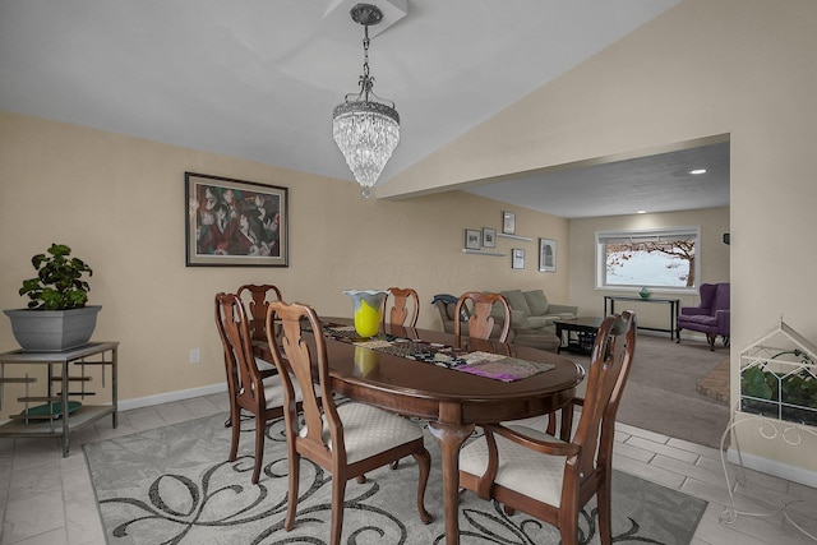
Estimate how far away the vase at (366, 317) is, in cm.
235.7
